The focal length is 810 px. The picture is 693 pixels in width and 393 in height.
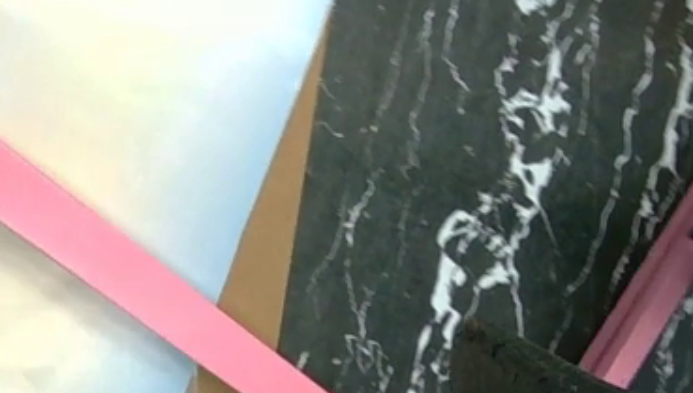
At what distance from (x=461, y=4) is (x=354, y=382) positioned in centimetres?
17.0

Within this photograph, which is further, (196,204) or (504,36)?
(504,36)

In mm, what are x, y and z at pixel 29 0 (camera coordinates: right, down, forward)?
(-101, -62, 249)

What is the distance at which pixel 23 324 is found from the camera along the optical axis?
0.264 meters

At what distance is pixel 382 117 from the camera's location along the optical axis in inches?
13.65

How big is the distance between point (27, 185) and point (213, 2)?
0.093m

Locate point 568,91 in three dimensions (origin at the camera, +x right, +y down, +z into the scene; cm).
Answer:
(10.3, -5.0, 41.0)

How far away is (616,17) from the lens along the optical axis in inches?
16.53

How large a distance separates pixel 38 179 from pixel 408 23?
16.9 centimetres

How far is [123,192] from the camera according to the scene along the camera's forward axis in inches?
10.96

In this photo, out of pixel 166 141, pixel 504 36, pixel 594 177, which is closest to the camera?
pixel 166 141

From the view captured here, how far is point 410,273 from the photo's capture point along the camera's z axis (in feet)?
1.217

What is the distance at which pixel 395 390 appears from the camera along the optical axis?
0.379 metres

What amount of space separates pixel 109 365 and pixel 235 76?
0.116 meters

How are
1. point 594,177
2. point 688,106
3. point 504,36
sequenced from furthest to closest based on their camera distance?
point 688,106 → point 594,177 → point 504,36

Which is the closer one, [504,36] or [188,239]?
[188,239]

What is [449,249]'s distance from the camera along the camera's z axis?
1.256ft

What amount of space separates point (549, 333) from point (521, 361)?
32.6 cm

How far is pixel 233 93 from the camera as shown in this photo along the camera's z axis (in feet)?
0.976

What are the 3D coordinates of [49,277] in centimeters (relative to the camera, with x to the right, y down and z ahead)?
(-10.2, 2.8, 26.7)

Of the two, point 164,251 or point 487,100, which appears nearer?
point 164,251

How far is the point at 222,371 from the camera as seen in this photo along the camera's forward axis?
0.299 meters

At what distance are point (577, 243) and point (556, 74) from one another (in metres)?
0.089
